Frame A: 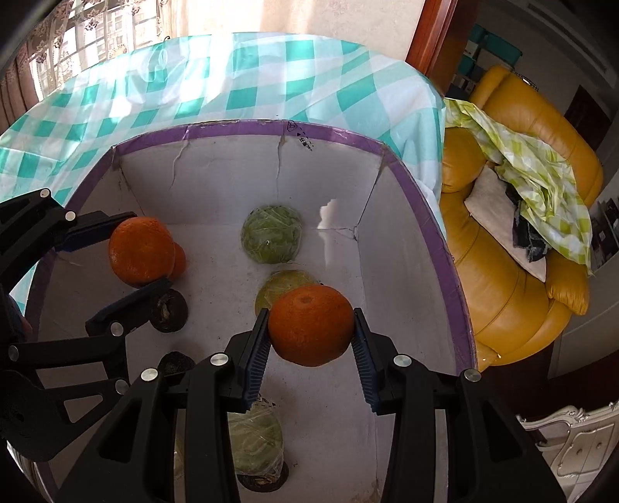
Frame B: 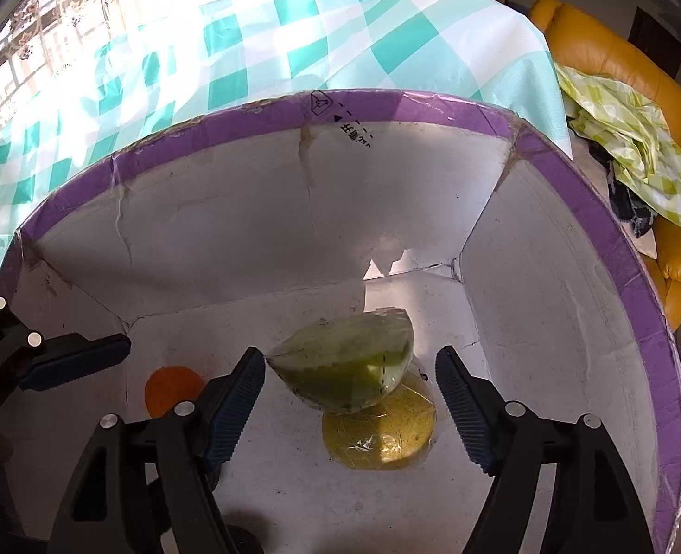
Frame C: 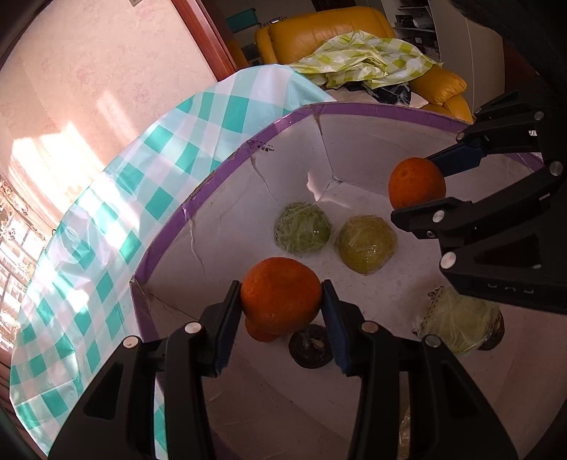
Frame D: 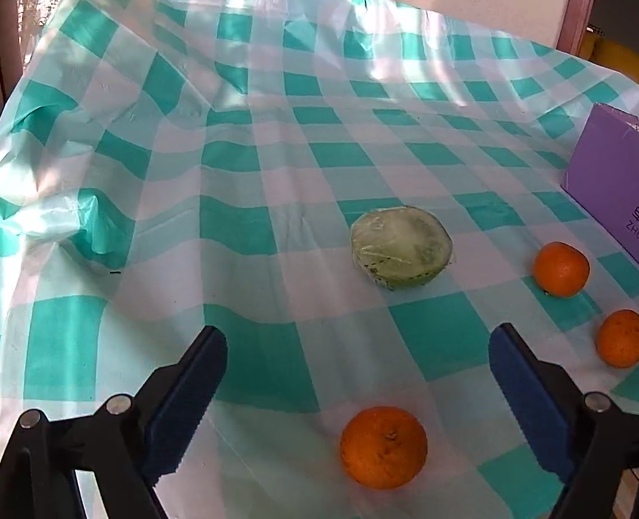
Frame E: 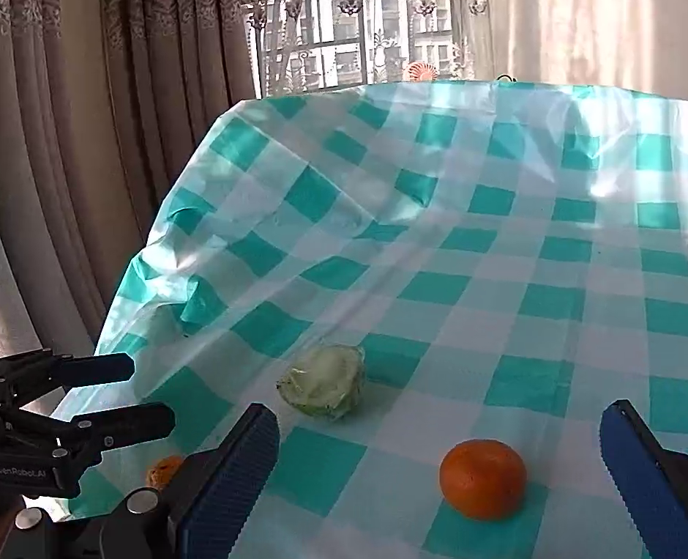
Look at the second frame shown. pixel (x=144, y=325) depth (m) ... 0.165
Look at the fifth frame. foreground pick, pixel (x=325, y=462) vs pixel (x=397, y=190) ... pixel (x=325, y=462)
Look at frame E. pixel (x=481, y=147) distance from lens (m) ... 0.627
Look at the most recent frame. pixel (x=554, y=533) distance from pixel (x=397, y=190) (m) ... 0.497
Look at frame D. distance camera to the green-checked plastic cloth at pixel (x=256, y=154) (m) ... 0.343
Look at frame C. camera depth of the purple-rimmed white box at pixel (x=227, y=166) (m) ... 0.184
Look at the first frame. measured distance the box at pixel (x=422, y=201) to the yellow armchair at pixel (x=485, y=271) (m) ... 0.639
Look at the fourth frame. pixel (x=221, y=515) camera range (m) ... 0.106
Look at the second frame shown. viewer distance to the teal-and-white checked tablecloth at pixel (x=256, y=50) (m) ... 0.284
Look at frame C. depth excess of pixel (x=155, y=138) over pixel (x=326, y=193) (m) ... 0.135
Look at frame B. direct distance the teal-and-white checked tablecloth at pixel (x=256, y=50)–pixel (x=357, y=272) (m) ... 0.345
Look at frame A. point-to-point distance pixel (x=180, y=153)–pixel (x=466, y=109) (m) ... 0.897
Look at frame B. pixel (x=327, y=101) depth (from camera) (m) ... 0.091
